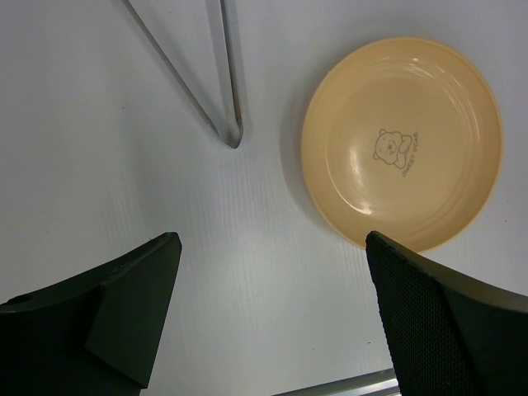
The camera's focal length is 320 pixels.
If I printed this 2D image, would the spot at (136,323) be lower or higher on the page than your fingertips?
In the 2D image, the spot at (136,323) appears lower than the fingertips.
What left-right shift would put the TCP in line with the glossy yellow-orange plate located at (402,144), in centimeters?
Around 12.9 cm right.
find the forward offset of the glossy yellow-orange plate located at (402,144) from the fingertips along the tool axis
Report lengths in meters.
That'd be 0.163 m.
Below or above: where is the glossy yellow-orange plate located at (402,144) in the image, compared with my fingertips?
In the image, the glossy yellow-orange plate located at (402,144) is above the fingertips.
